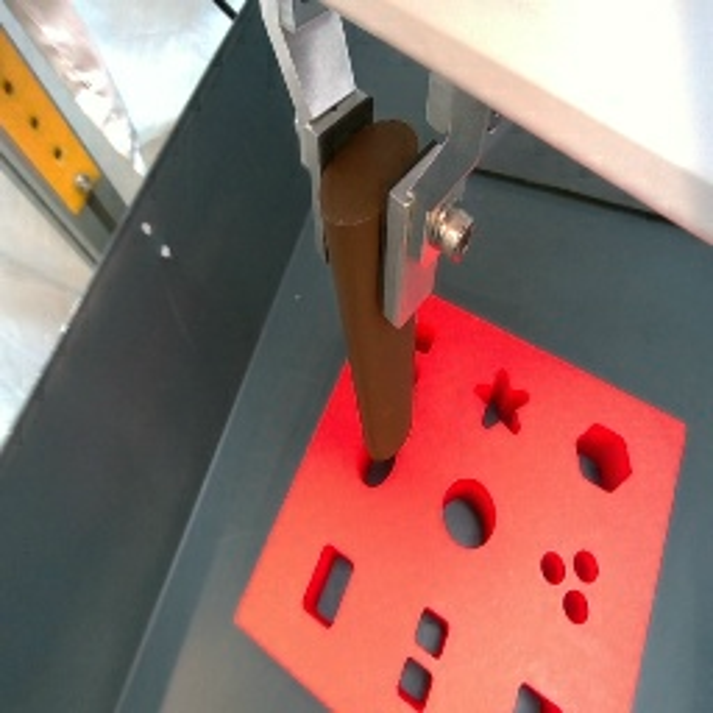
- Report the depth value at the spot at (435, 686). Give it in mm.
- Around 262 mm.
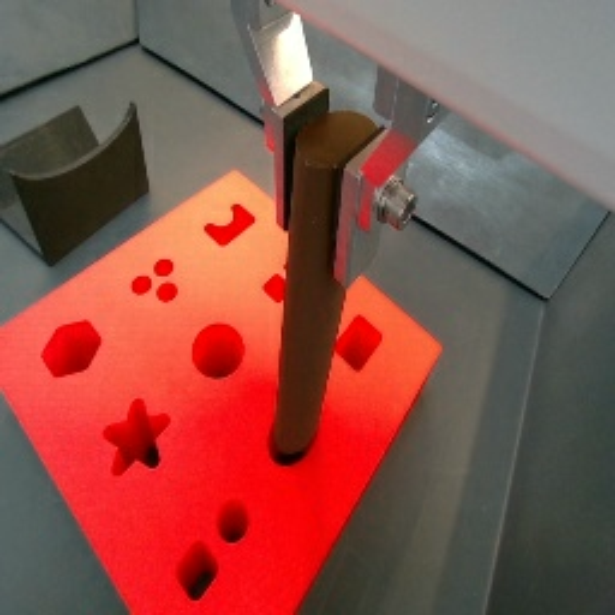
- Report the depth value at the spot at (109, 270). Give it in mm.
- Around 284 mm.
